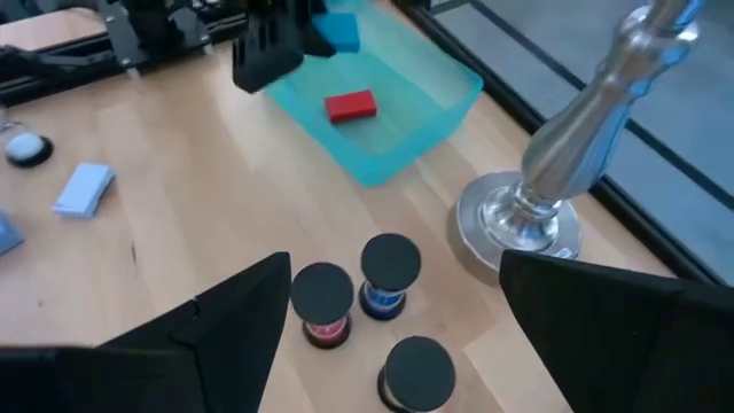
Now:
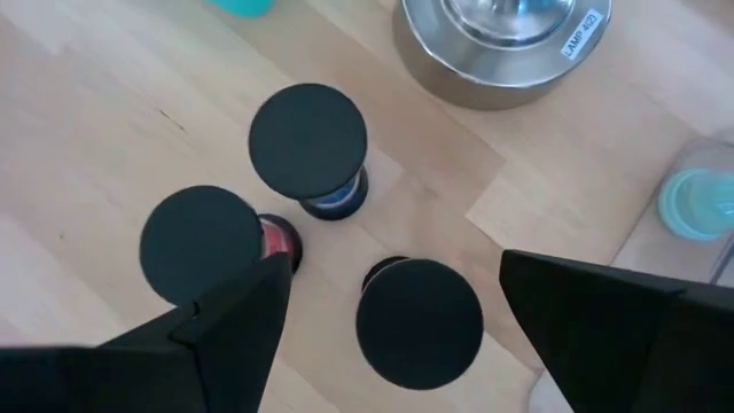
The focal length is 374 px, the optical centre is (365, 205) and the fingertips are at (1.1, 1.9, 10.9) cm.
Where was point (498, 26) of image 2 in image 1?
[509, 240]
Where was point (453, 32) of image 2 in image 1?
[482, 234]
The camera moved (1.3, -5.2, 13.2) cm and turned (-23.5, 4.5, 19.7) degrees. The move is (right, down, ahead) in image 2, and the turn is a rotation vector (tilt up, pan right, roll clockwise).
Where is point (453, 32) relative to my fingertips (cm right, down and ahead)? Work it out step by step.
Same point in image 1: (482, 234)
Lens distortion: small
With the camera's turn undone = (482, 234) rotated by (23.5, -4.5, -19.7) degrees = (434, 40)
Disparity in x = 434 - 453 = -19 px
Pixels from centre = 434 - 365 = 69 px
Depth = (focal length · move right - pixels from centre · move ahead) / disparity = (374 · 1.3 - 69 · 13.2) / (-19) = (486.2 - 910.8) / (-19) = -424.6 / (-19) = 22.3 cm
Right of the camera = (x - centre x) · depth / focal length = (453 - 365) · 22.3 / 374 = 5.2 cm
Down from the camera = (y - centre y) · depth / focal length = (32 - 205) · 22.3 / 374 = -10.3 cm
From the fingertips = (right, down, depth) - fingertips = (5.2, -10.3, 22.3) - (1.1, 1.9, 10.9) = (4.1, -12.2, 11.4) cm
Would closing now pinch that exact spot? no
